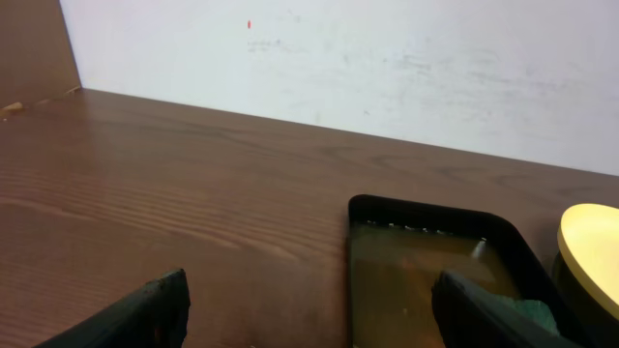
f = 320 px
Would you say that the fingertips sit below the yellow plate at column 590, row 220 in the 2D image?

yes

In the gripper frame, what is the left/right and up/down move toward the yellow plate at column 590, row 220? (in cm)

right 32.9 cm and down 13.9 cm

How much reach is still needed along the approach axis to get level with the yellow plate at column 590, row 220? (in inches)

roughly 9.3 in

